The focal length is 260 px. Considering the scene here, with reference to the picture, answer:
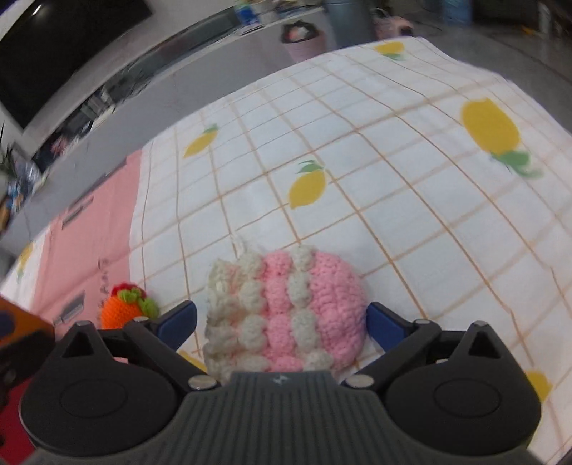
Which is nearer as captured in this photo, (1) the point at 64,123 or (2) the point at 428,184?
(2) the point at 428,184

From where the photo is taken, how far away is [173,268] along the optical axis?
22.2 cm

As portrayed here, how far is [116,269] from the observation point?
0.249 m

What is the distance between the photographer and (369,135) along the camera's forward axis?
22.5 centimetres

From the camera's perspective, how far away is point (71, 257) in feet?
0.965

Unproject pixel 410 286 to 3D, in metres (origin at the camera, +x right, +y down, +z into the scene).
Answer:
(0.078, 0.027, 0.147)

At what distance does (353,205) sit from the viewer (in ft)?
0.632

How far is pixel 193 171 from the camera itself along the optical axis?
284mm

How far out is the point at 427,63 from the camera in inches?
9.37

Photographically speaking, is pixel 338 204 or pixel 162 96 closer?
pixel 338 204

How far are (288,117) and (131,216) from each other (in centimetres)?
21.8

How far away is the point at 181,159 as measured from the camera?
310mm

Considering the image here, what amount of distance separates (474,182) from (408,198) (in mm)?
58

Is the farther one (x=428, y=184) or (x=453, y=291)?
(x=428, y=184)

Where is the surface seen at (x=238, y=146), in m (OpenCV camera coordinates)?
(-0.046, -0.106, 0.281)

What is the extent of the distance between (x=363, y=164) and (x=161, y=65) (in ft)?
5.489

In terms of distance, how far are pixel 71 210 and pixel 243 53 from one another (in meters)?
1.268

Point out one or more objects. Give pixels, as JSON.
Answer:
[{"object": "orange ball", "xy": [120, 311]}]
